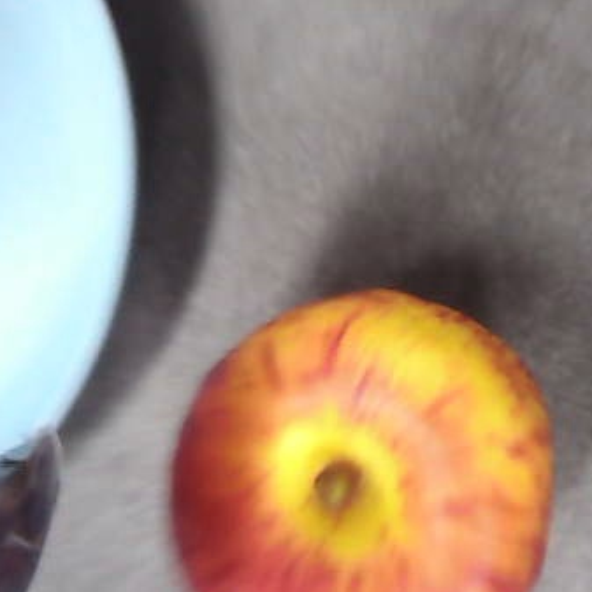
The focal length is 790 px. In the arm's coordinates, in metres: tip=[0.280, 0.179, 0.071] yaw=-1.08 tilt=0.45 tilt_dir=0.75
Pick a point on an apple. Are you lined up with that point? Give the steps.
Apple: at (362, 487)
Going straight down, the gripper lands at: (336, 456)
Error right in the picture: about 0.005 m
Error up in the picture: about -0.004 m
Picture right, in the arm's axes = (cos(yaw), sin(yaw)) = (cos(-1.08), sin(-1.08)) = (0.471, -0.882)
Picture up, in the arm's axes = (-sin(yaw), cos(yaw)) = (0.882, 0.471)
Move = error right * picture right + error up * picture up = 0.005 * (0.471, -0.882) + (-0.004) * (0.882, 0.471) = (-0.001, -0.006) m
Goal = tip + move = (0.280, 0.179) + (-0.001, -0.006) = (0.279, 0.173) m
Length of the move = sqrt((-0.001)^2 + (-0.006)^2) = 0.006 m
Lined up (within 0.02 m)? 0.006 < 0.02, so yes
